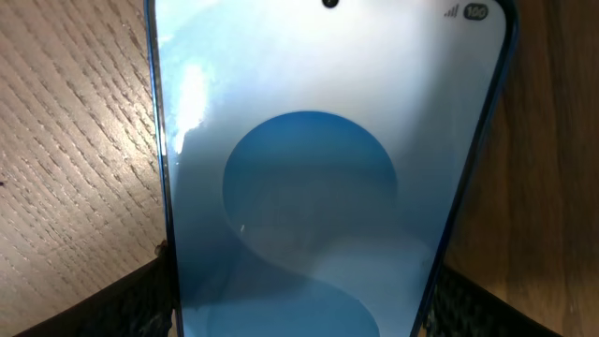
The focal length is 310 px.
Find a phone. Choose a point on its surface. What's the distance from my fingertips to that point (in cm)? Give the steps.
Where the fingertips would meet: pixel (298, 276), depth: about 9.5 cm
Phone: pixel (325, 96), depth: about 7.1 cm
Ahead = object depth - fingertip depth = 7.1 - 9.5 = -2.4 cm
Right of the fingertips: about 0.6 cm
Down from the fingertips: about -5.1 cm
Distance = sqrt(ahead^2 + right^2 + down^2) = sqrt((-2.4)^2 + 0.6^2 + (-5.1)^2) = 5.7 cm
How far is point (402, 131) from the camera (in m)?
0.074
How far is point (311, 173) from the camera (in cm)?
7.9
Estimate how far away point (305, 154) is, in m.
0.077
